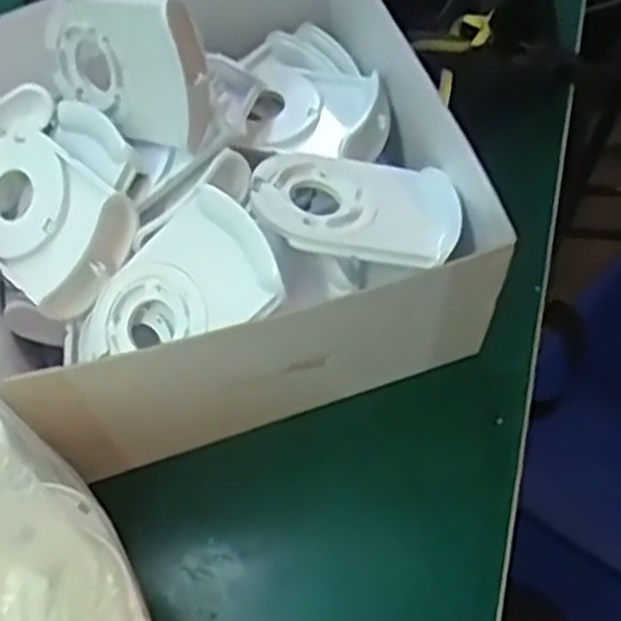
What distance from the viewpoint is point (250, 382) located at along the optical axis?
331 mm

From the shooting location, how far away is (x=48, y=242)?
13.71 inches

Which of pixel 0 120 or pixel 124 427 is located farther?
pixel 0 120

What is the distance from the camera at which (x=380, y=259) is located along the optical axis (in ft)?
1.070

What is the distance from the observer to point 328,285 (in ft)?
1.110

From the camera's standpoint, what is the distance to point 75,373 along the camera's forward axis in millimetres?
289

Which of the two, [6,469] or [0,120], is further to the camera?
[0,120]

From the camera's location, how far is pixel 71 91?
14.68 inches

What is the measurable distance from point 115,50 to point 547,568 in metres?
0.863

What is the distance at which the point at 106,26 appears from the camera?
34.4 cm

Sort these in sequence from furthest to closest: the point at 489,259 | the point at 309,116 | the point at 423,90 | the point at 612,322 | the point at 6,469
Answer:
the point at 612,322 → the point at 309,116 → the point at 423,90 → the point at 489,259 → the point at 6,469

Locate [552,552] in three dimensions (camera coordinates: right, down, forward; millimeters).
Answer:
(296, 297, 973)

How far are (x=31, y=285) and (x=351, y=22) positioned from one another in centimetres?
19.6

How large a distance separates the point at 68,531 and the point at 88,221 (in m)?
0.144

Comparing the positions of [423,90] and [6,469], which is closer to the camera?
[6,469]

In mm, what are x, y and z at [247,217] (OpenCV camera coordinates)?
(-24, -34, 316)

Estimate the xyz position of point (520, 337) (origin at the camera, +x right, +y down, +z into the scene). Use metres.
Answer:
(0.099, 0.014, 0.386)

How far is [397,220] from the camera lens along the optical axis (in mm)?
343

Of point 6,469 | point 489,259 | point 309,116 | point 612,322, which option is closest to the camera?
point 6,469

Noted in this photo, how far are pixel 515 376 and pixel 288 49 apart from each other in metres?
0.195

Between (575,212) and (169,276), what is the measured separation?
47.93 inches

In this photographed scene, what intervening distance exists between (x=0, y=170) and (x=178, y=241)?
0.300 feet

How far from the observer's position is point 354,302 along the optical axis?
300mm
